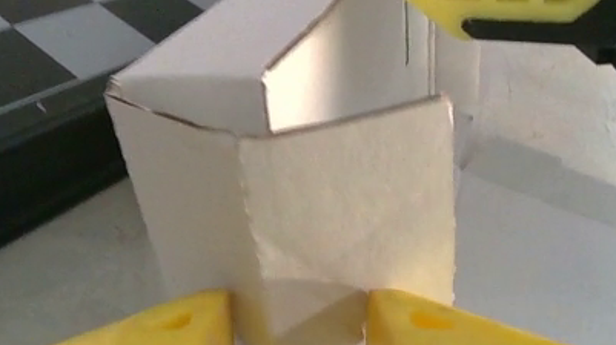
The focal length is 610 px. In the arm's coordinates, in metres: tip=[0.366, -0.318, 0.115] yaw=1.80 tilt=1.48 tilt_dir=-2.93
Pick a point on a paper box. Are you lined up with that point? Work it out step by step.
Paper box: at (306, 209)
Going straight down, the gripper lands at: (300, 324)
Offset right in the image ~ -0.004 m
Offset up in the image ~ 0.003 m
Image right, in the arm's axes = (cos(yaw), sin(yaw)) = (cos(1.80), sin(1.80)) = (-0.227, 0.974)
Image up, in the arm's axes = (-sin(yaw), cos(yaw)) = (-0.974, -0.227)
Move = offset right * image right + offset up * image up = -0.004 * (-0.227, 0.974) + 0.003 * (-0.974, -0.227) = (-0.002, -0.005) m
New position = tip + move = (0.366, -0.318) + (-0.002, -0.005) = (0.364, -0.323) m
Length of the move = sqrt((-0.002)**2 + (-0.005)**2) = 0.005 m
Lined up (within 0.02 m)? 0.005 < 0.02, so yes
